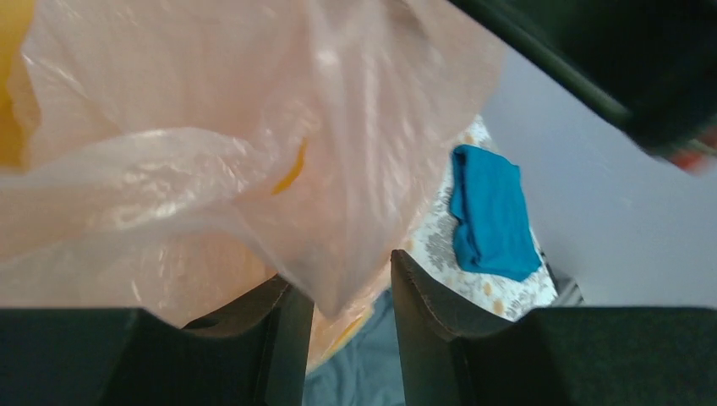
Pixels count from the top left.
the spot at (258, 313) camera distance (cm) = 8.1
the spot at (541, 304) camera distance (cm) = 68.8
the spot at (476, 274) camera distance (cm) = 60.1
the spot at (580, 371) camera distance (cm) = 3.1
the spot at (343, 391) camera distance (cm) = 36.9
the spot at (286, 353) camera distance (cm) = 8.5
